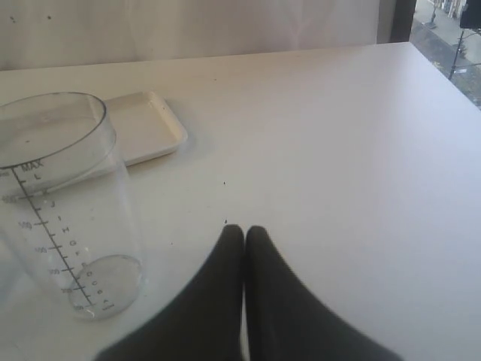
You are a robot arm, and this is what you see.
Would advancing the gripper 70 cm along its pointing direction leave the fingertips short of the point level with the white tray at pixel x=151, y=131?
Nope
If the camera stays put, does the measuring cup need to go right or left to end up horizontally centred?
Right
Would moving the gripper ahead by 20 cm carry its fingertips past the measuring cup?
Yep
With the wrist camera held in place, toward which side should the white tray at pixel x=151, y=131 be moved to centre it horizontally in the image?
Right
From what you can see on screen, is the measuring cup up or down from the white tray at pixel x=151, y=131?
Down
